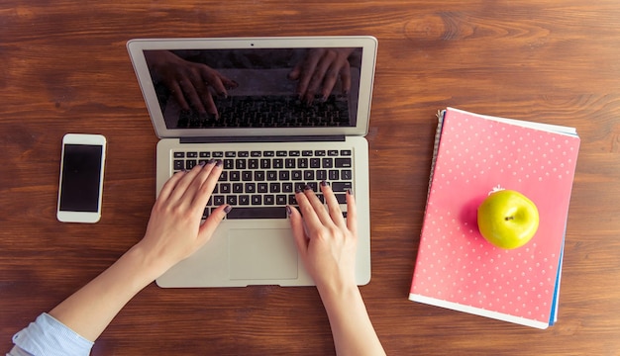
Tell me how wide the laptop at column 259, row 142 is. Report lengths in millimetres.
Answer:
313 mm
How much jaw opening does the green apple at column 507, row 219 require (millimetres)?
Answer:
82 mm
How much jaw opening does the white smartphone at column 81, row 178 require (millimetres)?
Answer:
64 mm
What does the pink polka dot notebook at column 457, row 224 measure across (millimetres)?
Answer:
209 mm
